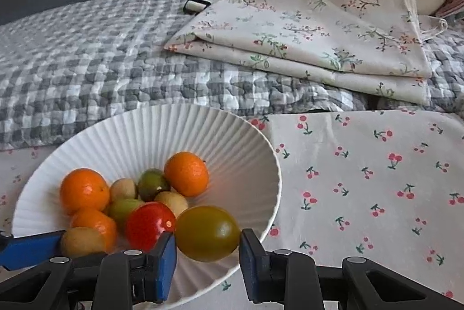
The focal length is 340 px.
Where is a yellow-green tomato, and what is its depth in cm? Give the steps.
Pixel: (206, 232)
Endpoints: (207, 205), (207, 261)
Apparent size = 261 - 205 = 56 px
Physical size ≈ 2.4 cm
Distance = focal length · physical size / apparent size = 340 · 2.4 / 56 = 14.6 cm
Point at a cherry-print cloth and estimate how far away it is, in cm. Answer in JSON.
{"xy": [405, 190], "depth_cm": 24.2}
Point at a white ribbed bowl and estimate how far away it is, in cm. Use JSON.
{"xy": [126, 144], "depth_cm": 32.1}
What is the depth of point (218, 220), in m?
0.138
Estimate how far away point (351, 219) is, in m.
0.241
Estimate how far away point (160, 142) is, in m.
0.318
